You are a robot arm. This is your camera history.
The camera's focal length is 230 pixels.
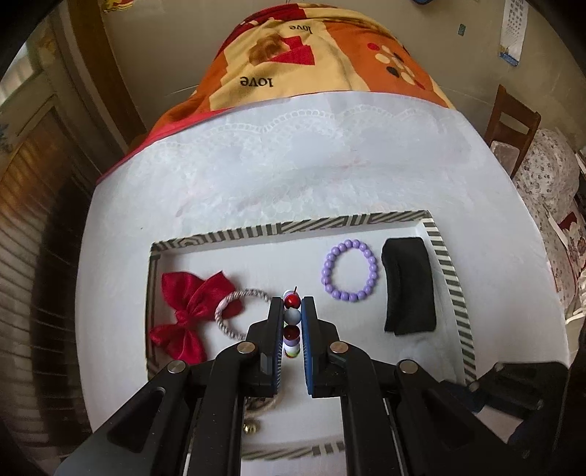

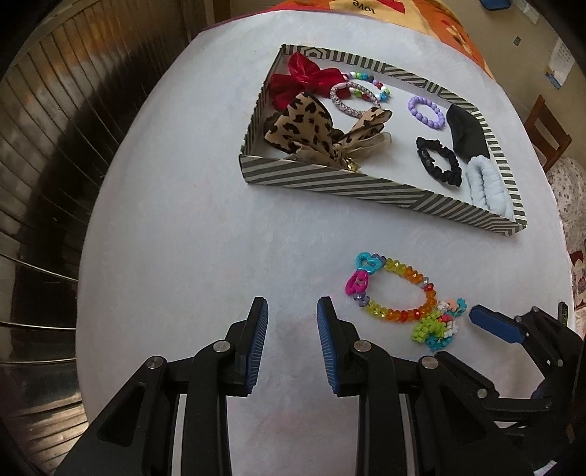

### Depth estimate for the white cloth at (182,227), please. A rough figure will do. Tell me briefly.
I'd estimate 165 mm.

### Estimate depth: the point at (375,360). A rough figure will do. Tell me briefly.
Its depth is about 69 mm.

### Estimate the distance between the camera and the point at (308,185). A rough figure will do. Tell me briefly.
175 mm, roughly.

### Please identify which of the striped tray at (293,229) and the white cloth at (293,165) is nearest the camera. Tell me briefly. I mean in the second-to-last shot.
The striped tray is closer to the camera.

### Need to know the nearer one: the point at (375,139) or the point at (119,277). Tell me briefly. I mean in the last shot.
That's the point at (119,277).

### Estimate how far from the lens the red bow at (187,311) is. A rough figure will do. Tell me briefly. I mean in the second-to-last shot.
Somewhere near 201 mm.

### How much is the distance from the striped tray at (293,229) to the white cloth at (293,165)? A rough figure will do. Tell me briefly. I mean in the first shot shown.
~96 mm

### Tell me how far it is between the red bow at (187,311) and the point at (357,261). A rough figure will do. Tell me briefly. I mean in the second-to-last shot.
I'd say 190 mm.

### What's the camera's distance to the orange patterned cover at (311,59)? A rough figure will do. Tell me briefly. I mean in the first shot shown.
Close to 292 mm.

